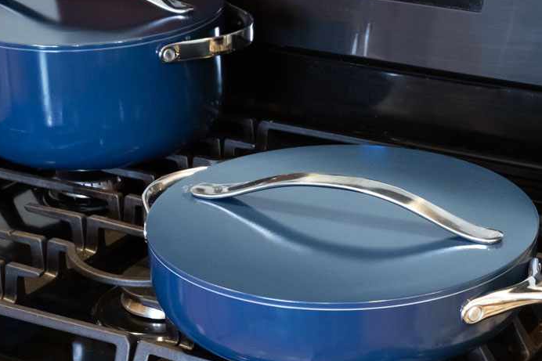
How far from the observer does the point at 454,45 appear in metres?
1.30

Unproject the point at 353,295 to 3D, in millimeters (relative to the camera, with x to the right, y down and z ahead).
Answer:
(55, 77, 868)

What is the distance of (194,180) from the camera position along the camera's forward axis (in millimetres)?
1063

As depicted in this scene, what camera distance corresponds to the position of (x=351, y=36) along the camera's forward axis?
136cm

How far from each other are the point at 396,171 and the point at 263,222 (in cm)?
14

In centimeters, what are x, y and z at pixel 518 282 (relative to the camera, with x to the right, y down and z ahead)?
(18, 7, 92)

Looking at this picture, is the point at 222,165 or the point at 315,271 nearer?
the point at 315,271

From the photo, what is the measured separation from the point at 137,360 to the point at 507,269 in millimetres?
282

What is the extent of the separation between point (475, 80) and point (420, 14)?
3.4 inches

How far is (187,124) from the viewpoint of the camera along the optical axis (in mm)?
1267

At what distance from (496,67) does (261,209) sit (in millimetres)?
386

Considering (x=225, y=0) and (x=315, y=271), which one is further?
(x=225, y=0)

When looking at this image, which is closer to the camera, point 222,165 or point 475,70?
point 222,165

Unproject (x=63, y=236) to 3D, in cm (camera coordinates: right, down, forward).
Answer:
(-19, 5, 122)

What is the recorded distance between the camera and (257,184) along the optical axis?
99 cm

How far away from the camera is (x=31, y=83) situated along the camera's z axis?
1.20 meters

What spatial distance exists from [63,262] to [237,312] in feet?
0.99

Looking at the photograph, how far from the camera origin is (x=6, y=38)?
47.6 inches

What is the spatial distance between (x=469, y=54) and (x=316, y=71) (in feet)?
0.61

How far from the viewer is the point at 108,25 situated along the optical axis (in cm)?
124

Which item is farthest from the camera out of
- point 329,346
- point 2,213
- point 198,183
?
point 2,213

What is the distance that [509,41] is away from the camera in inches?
49.9

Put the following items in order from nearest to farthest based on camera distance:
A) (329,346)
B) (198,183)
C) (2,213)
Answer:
(329,346)
(198,183)
(2,213)
